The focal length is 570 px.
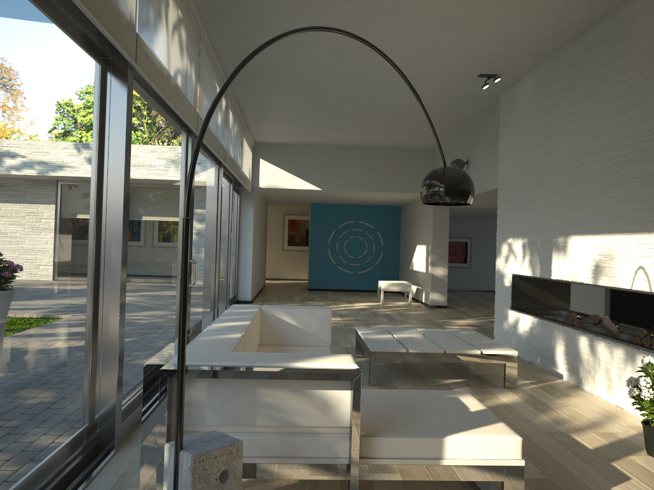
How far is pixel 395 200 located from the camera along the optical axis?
1272cm

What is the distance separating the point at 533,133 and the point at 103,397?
4807mm

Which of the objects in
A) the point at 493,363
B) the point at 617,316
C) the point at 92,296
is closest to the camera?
the point at 92,296

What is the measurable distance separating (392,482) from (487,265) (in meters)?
13.4

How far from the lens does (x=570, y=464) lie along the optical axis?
3032 millimetres

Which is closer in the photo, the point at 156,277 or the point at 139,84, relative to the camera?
the point at 139,84

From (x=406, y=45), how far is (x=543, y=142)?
1.67 meters

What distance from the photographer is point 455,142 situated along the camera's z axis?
948 cm

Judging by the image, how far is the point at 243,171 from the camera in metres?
9.15

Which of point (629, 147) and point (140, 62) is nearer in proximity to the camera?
point (140, 62)

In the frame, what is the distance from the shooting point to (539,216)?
5.68 m

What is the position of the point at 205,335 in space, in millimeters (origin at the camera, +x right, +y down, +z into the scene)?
(-621, 502, 2892)

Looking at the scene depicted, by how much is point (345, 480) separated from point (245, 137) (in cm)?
728

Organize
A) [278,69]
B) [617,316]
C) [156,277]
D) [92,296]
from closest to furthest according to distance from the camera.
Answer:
[92,296]
[156,277]
[278,69]
[617,316]

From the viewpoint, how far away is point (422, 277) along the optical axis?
11636 millimetres

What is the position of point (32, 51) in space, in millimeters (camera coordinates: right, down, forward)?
(-1169, -739, 2250)

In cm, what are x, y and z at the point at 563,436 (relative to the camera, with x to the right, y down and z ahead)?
(146, 123, 348)

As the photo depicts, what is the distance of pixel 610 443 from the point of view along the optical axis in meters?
3.39

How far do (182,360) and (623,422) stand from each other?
3.30 m

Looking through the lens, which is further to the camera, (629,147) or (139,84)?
(629,147)

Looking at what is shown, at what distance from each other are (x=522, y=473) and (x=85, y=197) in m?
2.39

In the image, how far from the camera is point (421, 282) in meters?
11.7

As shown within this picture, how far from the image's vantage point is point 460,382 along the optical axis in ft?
15.8
